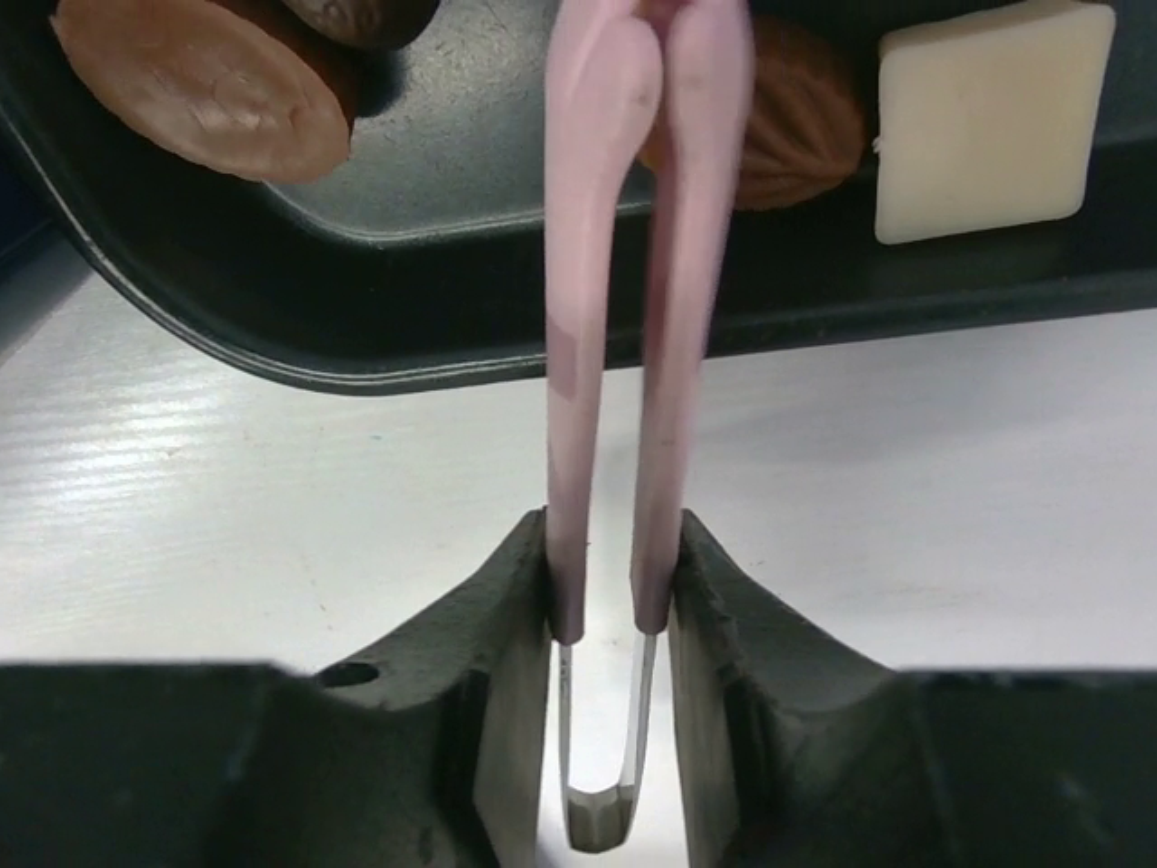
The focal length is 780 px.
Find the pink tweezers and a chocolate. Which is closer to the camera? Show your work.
Pink tweezers: at (646, 55), depth ≈ 6.5 cm
Chocolate: at (225, 82), depth ≈ 10.4 cm
Compare the depths: 6.5 < 10.4
Answer: pink tweezers
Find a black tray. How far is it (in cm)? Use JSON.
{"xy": [353, 284], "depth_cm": 13.4}
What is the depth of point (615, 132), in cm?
6.8
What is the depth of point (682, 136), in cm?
7.2
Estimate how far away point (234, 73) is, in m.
0.103
